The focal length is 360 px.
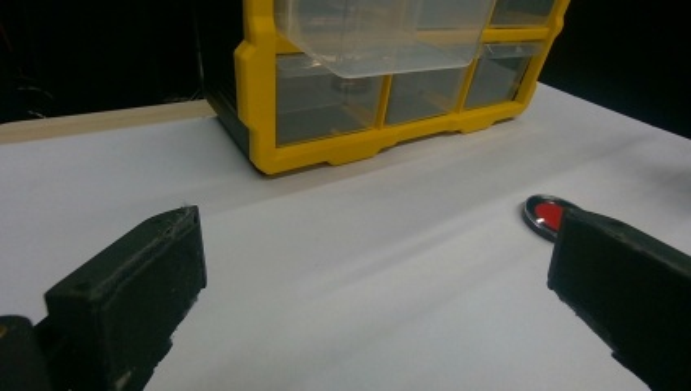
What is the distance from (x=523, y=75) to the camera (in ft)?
1.539

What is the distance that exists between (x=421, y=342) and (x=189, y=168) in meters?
0.244

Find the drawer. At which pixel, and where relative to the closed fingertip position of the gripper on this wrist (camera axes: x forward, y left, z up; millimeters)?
[383, 38], offset (94, -13, 100)

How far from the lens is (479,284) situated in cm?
25.2

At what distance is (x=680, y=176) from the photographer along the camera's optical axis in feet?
1.370

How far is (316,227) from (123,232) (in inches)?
5.51

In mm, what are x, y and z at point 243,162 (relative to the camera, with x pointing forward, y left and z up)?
(338, 97, 32)

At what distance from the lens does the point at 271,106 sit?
0.272 meters

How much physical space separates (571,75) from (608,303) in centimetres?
79.9

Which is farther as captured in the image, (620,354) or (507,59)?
(507,59)

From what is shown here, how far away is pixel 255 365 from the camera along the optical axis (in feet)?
0.622

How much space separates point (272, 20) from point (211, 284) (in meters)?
0.181

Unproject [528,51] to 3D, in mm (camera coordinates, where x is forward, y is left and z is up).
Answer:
(426, -222, 175)

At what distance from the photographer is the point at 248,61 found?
9.53 inches

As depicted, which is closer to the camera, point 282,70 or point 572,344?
point 572,344

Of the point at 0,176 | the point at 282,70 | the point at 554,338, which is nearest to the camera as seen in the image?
the point at 554,338

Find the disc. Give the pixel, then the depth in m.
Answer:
(545, 215), 0.309 m

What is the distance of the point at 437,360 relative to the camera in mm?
203

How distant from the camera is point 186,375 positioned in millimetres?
182
